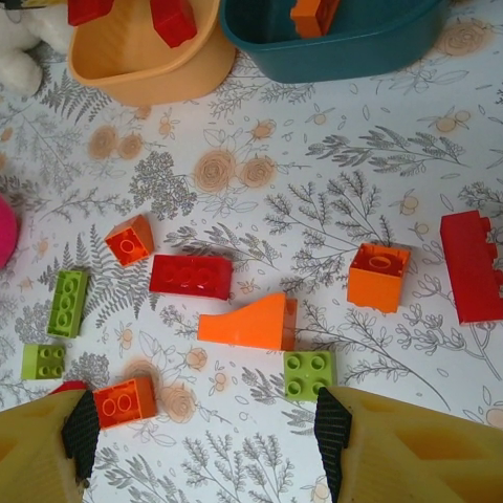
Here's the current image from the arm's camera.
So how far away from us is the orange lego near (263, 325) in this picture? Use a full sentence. The estimated depth of the orange lego near (263, 325) from the camera is 27.7 centimeters.
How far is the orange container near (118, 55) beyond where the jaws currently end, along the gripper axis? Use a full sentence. Projected onto the approach axis, the distance from the fingertips to the orange container near (118, 55) comes to 42.2 centimeters.
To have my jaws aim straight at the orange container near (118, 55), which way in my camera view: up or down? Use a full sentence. To line up on the orange container near (118, 55), the camera view shows the gripper should go up.
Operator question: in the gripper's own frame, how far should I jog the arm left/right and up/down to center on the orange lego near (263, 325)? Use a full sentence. To line the gripper up with the orange lego near (263, 325) in its own frame, it should move 4.2 centimeters to the right and 9.1 centimeters down.
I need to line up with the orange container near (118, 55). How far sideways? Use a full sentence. Seen from the wrist camera, the orange container near (118, 55) is offset from the fingertips by 8.8 centimeters to the left.
